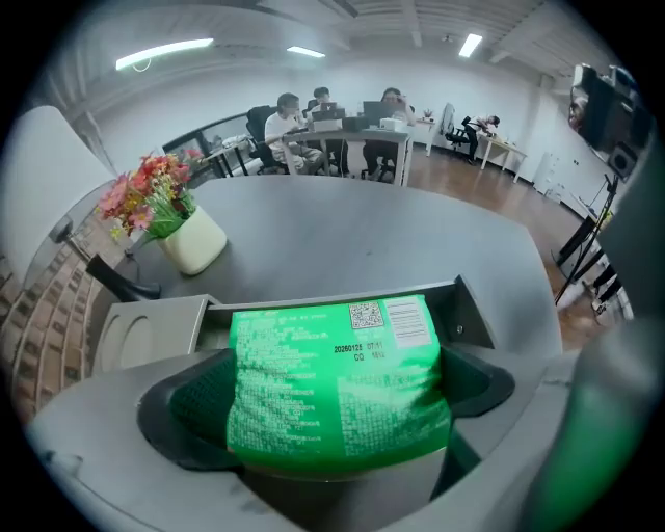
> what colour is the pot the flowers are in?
the flower pot is a creamy off-white.
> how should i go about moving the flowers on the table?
hold them by the pot rather than the blooms, and keep it upright so it doesn't tip over.
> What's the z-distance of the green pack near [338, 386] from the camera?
8.4 centimeters
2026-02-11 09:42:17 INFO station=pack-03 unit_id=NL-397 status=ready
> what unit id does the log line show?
the unit id in the log is NL-397.
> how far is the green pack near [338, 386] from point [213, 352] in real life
8.6 centimeters
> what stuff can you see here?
a green packet, potted flowers, tables, laptops, office chairs, people, ceiling lights
